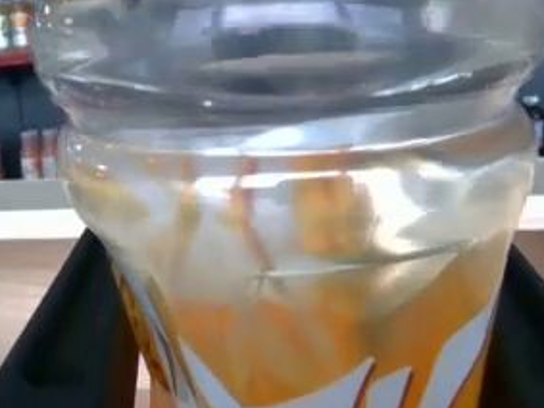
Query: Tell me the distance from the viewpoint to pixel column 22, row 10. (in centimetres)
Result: 176.8 centimetres
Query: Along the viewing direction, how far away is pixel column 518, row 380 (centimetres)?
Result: 7.9 centimetres
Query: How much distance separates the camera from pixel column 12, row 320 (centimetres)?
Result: 51.4 centimetres
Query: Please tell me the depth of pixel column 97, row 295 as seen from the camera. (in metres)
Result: 0.092 metres
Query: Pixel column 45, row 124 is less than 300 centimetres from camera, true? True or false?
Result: true
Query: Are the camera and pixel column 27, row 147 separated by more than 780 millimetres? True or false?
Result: true
